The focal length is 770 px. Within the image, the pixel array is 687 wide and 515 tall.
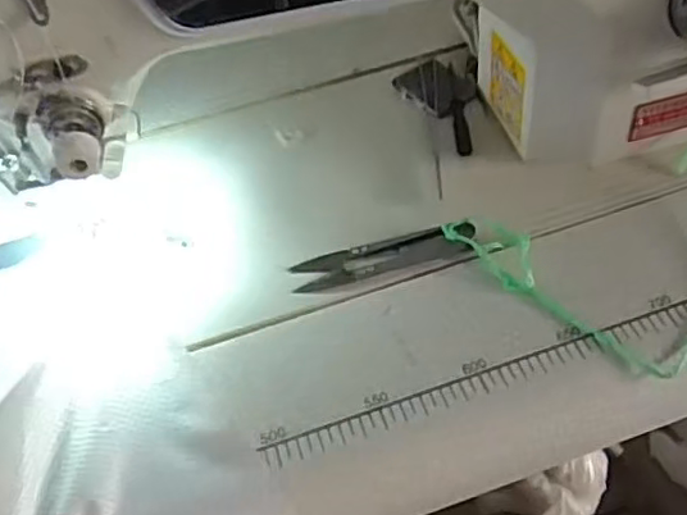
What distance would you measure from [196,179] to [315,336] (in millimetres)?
140

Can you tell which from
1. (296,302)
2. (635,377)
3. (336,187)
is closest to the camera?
(635,377)

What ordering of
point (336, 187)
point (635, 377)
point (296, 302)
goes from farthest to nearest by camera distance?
point (336, 187) > point (296, 302) > point (635, 377)

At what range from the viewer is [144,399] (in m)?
0.365

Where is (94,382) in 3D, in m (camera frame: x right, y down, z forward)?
(-0.118, 0.059, 0.371)

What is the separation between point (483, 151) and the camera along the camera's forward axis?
1.473 feet

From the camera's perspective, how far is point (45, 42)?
0.302 m

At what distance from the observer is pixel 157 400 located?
364 mm

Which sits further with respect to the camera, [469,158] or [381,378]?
[469,158]

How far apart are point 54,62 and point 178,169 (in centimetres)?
16.3

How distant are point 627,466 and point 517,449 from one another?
1.919 ft

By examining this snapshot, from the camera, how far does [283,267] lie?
16.22 inches

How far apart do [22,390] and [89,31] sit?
169 millimetres

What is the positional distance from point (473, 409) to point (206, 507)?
0.410 feet

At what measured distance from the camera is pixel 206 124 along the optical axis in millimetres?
497

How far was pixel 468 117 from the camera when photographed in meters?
0.465

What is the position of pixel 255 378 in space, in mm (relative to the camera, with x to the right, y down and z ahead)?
(-42, 58, 368)

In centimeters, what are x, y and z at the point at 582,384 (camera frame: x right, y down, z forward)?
(11.0, 5.9, 35.0)

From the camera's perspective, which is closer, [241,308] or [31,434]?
[31,434]

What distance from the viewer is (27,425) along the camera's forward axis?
356 mm

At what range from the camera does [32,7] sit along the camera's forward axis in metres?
0.287

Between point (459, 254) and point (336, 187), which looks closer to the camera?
point (459, 254)

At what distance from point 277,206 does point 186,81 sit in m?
0.148
